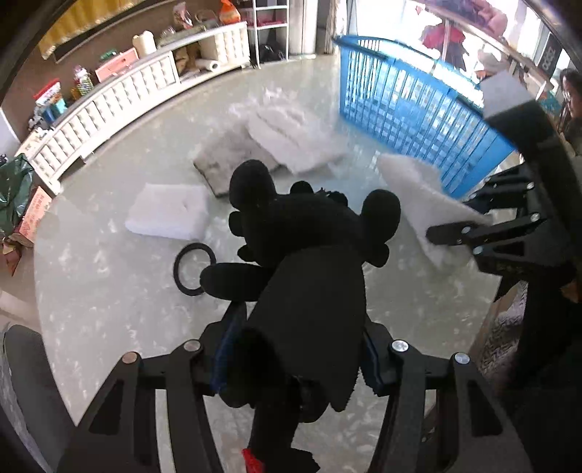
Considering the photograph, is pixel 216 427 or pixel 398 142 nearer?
pixel 216 427

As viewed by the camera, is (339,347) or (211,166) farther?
(211,166)

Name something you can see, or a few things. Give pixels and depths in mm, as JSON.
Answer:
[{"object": "bench", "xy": [108, 291], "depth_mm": 181}, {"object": "black plush toy", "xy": [302, 233], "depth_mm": 93}]

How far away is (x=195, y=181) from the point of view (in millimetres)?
245

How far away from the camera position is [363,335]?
0.270 ft

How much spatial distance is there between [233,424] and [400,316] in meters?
0.178

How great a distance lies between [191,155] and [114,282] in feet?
0.634

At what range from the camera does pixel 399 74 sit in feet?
0.612

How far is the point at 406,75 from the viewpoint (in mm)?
180

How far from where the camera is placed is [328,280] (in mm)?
82

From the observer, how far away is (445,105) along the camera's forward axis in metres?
0.171

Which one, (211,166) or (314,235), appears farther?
(211,166)

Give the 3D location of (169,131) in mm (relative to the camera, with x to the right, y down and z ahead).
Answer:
(-205, -186, 294)

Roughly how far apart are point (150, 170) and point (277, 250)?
0.275m

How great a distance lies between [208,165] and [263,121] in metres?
0.115

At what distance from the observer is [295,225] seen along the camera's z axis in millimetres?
93

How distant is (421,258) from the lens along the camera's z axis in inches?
8.09

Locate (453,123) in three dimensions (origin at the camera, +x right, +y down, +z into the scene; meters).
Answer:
(0.185, -0.139, 0.179)
